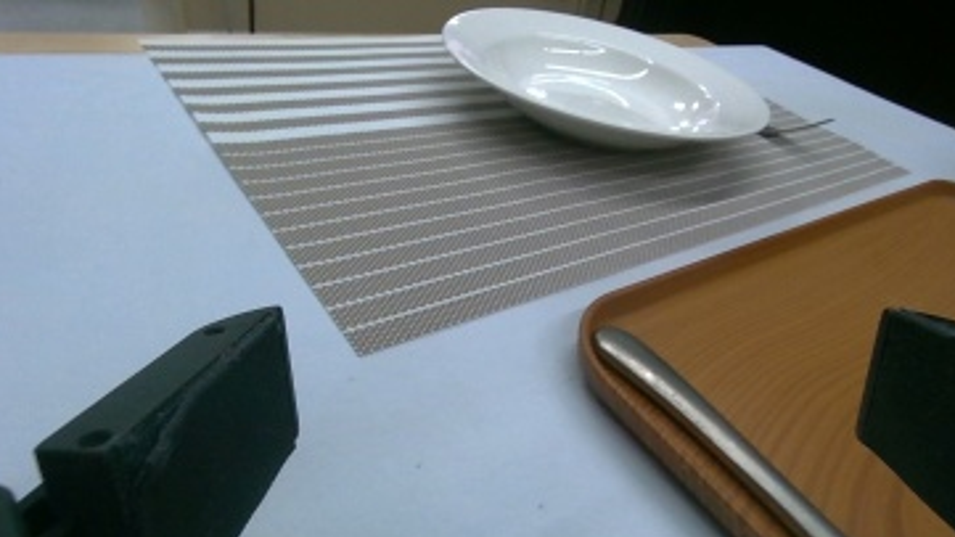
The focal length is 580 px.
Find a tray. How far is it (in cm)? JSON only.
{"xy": [760, 318], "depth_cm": 24.1}
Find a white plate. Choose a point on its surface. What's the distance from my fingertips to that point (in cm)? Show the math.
Where the fingertips would meet: at (567, 327), depth ≈ 11.2 cm
White plate: at (604, 83), depth ≈ 42.5 cm
Forward = object depth − fingertip depth = 42.5 − 11.2 = 31.3 cm
Right of the fingertips ≈ 5.6 cm
Down from the fingertips ≈ -17.6 cm
Total distance = √(forward² + right² + down²) = √(31.3² + 5.6² + (-17.6)²) = 36.3 cm
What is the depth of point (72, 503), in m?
0.055
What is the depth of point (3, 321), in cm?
17.2
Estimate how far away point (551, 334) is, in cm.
21.4
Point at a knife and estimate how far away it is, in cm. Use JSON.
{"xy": [622, 350], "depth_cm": 19.7}
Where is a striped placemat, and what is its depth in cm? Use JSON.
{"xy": [443, 212], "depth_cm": 26.3}
